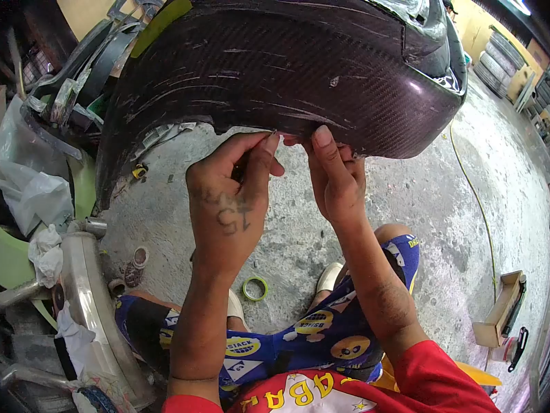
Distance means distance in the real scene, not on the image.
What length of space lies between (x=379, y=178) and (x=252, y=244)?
3.035 ft

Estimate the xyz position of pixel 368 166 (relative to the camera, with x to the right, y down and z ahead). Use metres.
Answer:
(0.456, -0.197, 0.944)

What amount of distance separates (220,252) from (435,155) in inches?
53.20

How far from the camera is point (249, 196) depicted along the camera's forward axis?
0.169 m

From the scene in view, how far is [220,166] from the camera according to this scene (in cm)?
15.6

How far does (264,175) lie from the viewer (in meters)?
0.179

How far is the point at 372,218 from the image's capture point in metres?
0.855

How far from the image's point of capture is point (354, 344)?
0.327m

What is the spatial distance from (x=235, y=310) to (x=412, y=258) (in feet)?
2.011

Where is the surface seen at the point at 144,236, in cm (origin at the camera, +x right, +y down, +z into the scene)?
(-63.7, 14.2, 88.5)

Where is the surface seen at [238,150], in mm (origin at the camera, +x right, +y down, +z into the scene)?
(-31, -47, 171)

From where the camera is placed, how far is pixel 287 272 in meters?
0.788

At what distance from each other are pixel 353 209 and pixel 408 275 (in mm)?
219

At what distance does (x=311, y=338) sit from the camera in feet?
1.149

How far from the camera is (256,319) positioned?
726 millimetres

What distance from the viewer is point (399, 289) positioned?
25.7 cm
